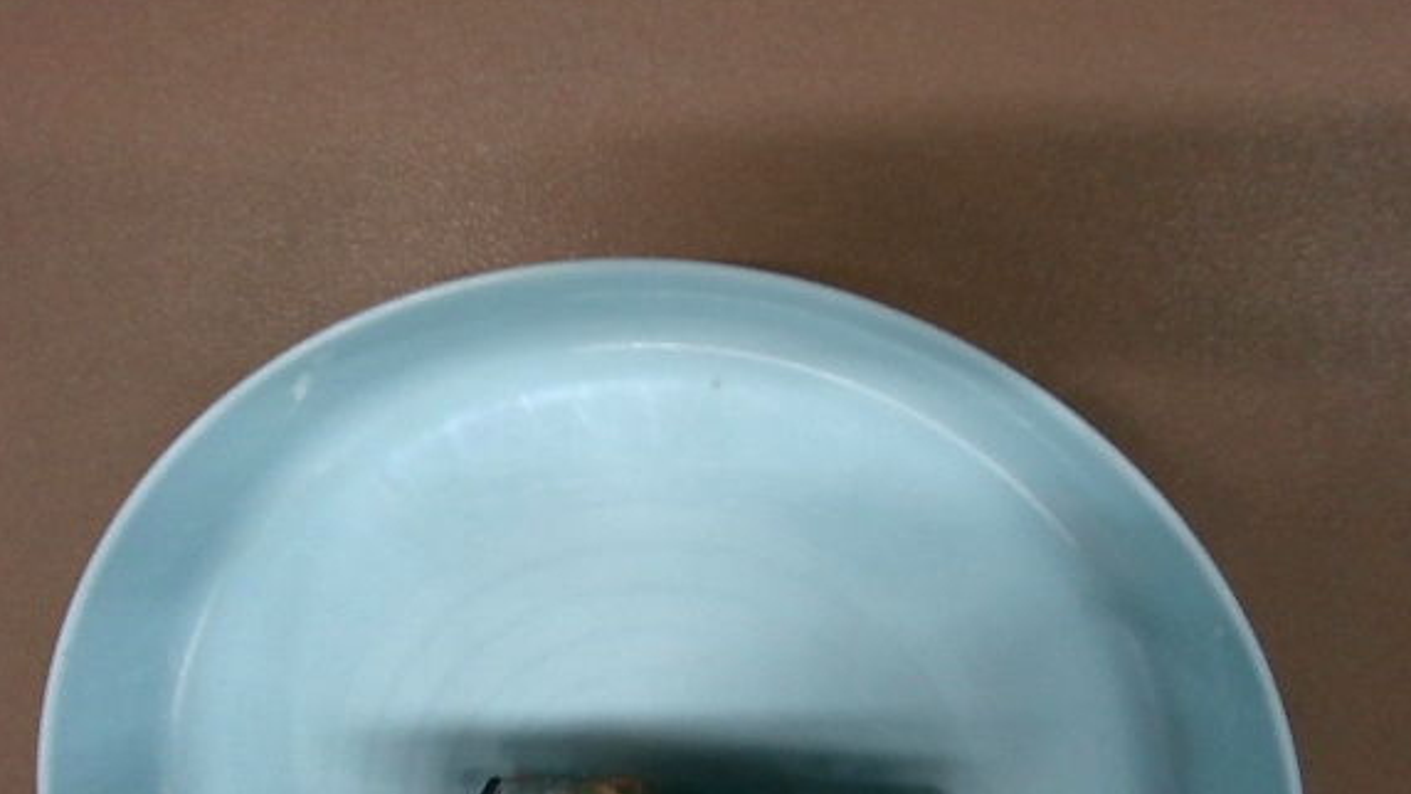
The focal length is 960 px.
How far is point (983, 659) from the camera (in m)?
0.14
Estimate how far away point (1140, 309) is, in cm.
13.3
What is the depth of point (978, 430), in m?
0.13
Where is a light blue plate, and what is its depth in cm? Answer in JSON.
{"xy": [709, 528], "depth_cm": 14.1}
